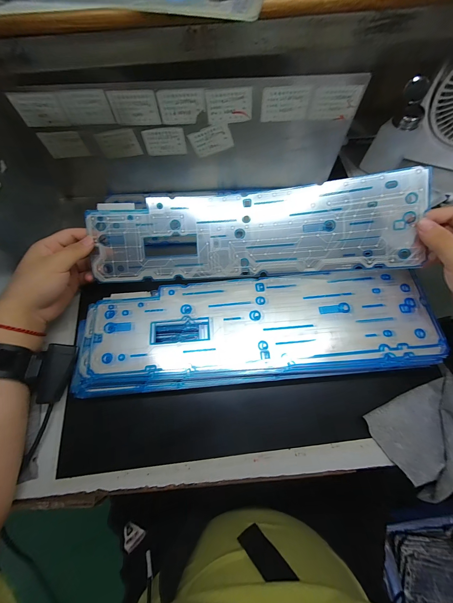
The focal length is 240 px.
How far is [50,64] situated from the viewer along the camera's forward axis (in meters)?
0.227

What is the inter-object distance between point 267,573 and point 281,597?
0.028 m

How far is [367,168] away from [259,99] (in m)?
0.261

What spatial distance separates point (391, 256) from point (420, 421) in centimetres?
20.0

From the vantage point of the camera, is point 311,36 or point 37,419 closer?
point 311,36

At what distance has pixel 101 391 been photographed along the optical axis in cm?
29.3

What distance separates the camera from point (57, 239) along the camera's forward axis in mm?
316

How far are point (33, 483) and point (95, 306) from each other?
209 millimetres

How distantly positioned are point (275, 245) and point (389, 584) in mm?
969

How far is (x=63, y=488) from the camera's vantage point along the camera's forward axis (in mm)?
273

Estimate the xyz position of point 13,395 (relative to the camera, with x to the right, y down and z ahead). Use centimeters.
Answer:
(-23.9, 10.6, 27.3)

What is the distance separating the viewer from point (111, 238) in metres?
0.329

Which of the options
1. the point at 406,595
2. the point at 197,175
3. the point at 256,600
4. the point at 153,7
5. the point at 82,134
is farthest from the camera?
the point at 406,595

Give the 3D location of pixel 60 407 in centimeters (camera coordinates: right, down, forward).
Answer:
(-20.8, 13.3, 30.6)

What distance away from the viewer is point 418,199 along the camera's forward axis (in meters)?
0.273

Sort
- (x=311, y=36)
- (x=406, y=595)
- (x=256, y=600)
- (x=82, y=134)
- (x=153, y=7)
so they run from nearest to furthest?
(x=153, y=7), (x=311, y=36), (x=256, y=600), (x=82, y=134), (x=406, y=595)

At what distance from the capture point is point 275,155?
40.0cm

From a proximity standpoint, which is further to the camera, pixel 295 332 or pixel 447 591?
pixel 447 591

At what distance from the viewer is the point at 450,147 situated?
0.435 meters

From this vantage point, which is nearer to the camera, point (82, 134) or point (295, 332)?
point (295, 332)

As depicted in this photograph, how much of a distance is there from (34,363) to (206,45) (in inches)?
14.80

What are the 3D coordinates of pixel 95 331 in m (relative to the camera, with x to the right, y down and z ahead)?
(-0.163, 0.037, 0.305)

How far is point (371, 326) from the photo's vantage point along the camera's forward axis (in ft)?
0.985
